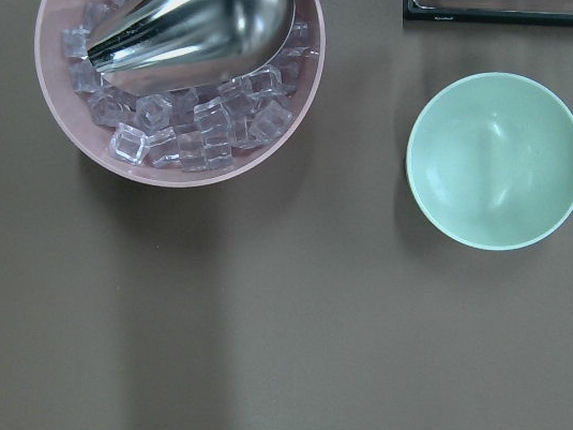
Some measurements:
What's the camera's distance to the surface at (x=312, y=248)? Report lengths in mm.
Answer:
429
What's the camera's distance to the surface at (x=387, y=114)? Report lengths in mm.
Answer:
430
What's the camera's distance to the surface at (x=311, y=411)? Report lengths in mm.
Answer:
429
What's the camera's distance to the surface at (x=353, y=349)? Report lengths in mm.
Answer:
429
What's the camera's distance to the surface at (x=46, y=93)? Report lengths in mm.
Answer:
329
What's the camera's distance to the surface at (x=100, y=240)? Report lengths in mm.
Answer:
426
